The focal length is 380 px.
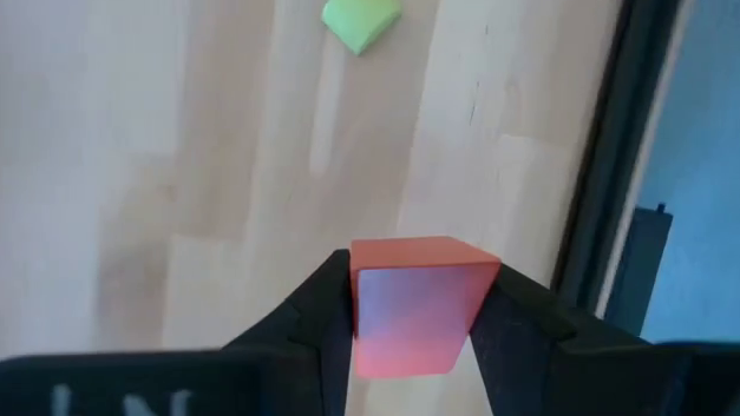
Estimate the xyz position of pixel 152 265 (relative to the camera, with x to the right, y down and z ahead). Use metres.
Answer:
(-0.142, 0.038, 0.249)

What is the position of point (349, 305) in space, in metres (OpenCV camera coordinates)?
(-0.005, 0.023, 0.089)

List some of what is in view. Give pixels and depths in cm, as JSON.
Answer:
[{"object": "red block", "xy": [411, 305], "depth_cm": 8.6}]

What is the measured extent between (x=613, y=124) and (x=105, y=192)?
30.7 centimetres

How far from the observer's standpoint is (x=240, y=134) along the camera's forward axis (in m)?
0.23

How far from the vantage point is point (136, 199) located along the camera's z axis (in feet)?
0.80

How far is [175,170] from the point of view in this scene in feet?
0.78

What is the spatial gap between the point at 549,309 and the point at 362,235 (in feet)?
0.56

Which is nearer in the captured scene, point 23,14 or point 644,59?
point 644,59

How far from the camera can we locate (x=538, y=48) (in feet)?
0.71

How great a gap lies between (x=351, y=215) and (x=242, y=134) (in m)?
0.08

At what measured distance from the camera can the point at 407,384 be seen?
0.25 metres

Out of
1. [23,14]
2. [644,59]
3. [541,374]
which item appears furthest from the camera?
[23,14]

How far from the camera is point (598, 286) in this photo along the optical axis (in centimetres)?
21.7

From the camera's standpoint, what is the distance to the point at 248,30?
223mm

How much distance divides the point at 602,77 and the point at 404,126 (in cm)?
11.6

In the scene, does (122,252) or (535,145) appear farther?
(122,252)

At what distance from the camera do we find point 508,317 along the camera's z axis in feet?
0.24
